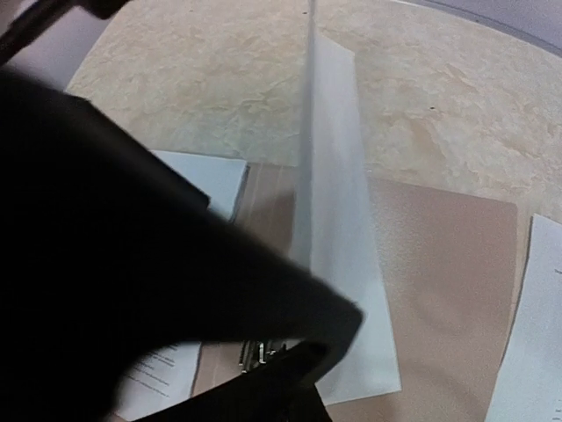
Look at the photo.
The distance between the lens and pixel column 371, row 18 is 31.6 centimeters.
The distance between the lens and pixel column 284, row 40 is 32.7 centimeters.
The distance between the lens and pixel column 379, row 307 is 23.2 centimeters.
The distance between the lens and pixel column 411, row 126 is 26.9 centimeters.
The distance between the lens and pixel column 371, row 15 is 31.8 centimeters.
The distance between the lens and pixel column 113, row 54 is 39.5 centimeters.
